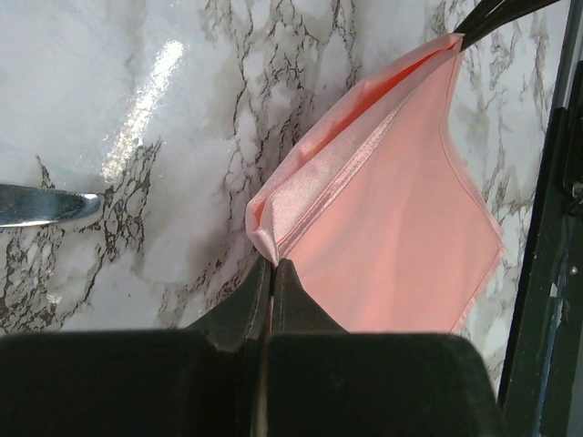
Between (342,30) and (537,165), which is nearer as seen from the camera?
(342,30)

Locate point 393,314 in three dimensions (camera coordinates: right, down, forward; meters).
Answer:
(0.078, 0.072, 0.279)

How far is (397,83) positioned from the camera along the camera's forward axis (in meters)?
0.208

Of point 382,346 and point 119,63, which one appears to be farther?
point 119,63

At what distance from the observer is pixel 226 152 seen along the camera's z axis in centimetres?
22.0

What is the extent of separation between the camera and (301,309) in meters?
0.091

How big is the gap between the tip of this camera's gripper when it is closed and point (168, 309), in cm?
8.6

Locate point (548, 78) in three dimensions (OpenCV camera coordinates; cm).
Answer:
(31.3, -17.7, 43.3)

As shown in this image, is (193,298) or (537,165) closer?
(193,298)

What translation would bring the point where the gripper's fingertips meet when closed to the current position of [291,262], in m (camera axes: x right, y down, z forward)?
(0.005, -0.003, -0.011)

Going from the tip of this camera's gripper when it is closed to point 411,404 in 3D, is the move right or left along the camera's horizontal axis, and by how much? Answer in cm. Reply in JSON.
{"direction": "right", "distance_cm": 1.6}

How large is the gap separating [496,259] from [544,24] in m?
0.310

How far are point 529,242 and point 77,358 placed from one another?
1.506 feet

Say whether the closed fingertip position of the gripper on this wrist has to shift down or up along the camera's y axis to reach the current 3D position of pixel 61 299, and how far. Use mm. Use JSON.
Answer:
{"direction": "down", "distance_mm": 19}

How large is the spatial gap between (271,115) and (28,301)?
171 millimetres

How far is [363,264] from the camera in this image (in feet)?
0.861

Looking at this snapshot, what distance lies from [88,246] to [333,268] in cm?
14.9

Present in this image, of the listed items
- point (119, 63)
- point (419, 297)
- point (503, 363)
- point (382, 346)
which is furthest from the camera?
point (503, 363)

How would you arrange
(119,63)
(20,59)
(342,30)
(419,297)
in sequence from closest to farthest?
(20,59) < (119,63) < (342,30) < (419,297)

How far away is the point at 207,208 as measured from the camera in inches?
8.37

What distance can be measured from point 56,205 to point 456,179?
1.003 ft

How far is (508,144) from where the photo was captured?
38.0cm

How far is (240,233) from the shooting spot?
22.3cm

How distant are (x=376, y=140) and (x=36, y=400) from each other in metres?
0.178

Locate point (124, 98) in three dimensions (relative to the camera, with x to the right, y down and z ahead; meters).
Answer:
(-0.092, -0.067, 0.192)

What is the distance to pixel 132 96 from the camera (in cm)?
19.5

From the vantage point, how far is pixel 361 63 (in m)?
0.280
